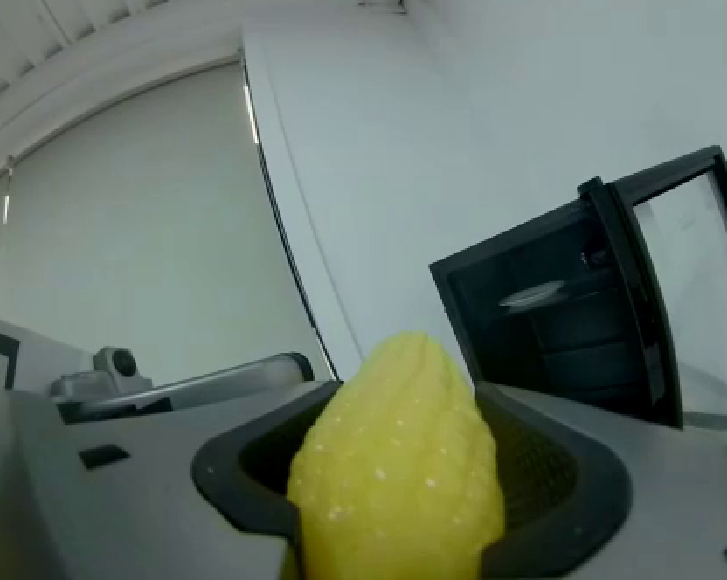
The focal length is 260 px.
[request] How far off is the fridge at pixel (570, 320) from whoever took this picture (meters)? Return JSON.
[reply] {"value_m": 0.611}
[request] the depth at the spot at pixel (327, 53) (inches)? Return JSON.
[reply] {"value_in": 41.3}
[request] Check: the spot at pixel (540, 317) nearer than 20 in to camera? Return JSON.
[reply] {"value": false}
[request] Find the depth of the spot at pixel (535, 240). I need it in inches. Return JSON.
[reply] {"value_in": 15.1}
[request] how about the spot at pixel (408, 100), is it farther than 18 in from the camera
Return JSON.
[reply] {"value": true}
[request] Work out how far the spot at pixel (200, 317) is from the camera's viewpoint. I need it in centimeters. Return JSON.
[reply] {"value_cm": 101.4}
